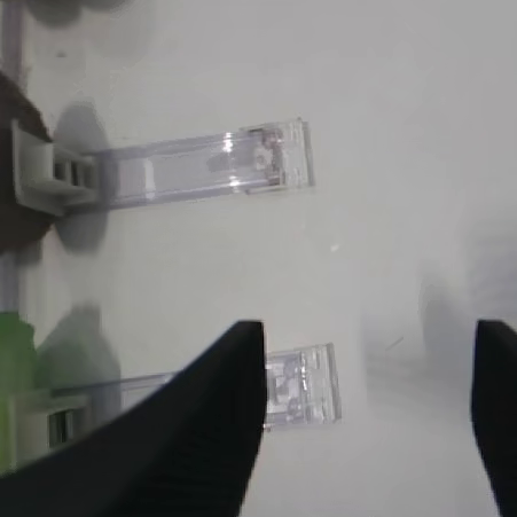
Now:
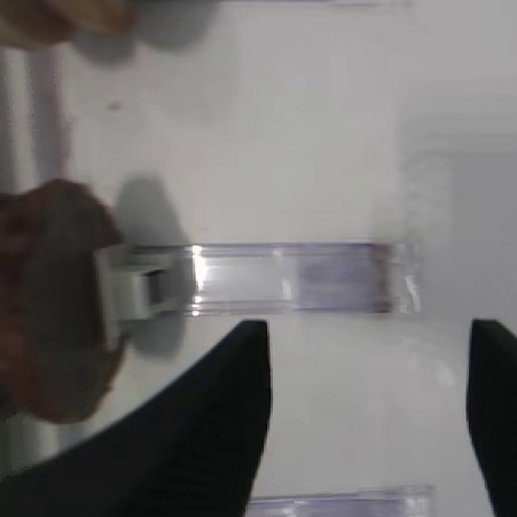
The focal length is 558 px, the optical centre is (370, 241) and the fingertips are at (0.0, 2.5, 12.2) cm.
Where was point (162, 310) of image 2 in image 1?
[83, 199]
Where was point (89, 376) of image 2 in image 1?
[11, 222]
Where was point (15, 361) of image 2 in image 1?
out of view
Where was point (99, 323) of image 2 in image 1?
[11, 180]
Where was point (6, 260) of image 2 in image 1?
out of view
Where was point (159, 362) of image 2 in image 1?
[84, 255]
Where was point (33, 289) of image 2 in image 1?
out of view
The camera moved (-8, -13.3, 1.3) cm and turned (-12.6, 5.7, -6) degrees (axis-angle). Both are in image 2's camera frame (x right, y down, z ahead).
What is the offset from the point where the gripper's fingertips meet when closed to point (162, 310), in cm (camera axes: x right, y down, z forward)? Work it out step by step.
Match in image 1: (83, 199)
Lens distortion: small
Without the rotation = (83, 199) rotated by (12.6, -5.7, 6) degrees = (5, 28)
Disparity in y = 28 - 310 = -282 px
Pixels from centre = 28 - 241 = -213 px
Depth = (focal length × move down - pixels from centre × move ahead) / disparity = (558 × (-13.3) - (-213) × 1.3) / (-282) = (-7421.4 - (-276.9)) / (-282) = -7144.5 / (-282) = 25.3 cm
Right of the camera = (x - centre x) × depth / focal length = (162 - 370) × 25.3 / 558 = -9.4 cm
Down from the camera = (y - centre y) × depth / focal length = (310 - 241) × 25.3 / 558 = 3.1 cm
Offset = (right, down, depth) - fingertips = (-9.4, 3.1, 25.3) - (0.0, 2.5, 12.2) = (-9.4, 0.6, 13.1) cm
Is that point where the fingertips would close? no
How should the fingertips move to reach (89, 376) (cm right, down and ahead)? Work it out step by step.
Match in image 1: (11, 222)
Lens distortion: small
Without the rotation = (11, 222) rotated by (12.6, -5.7, 6) degrees = (-80, 44)
Disparity in y = 44 - 376 = -332 px
Pixels from centre = 44 - 241 = -197 px
Depth = (focal length × move down - pixels from centre × move ahead) / disparity = (558 × (-13.3) - (-197) × 1.3) / (-332) = (-7421.4 - (-256.1)) / (-332) = -7165.3 / (-332) = 21.6 cm
Right of the camera ≈ -10.7 cm
Down from the camera ≈ 5.2 cm
Offset = (right, down, depth) - fingertips = (-10.7, 5.2, 21.6) - (0.0, 2.5, 12.2) = (-10.7, 2.7, 9.4) cm
Is that point where the fingertips would close? no
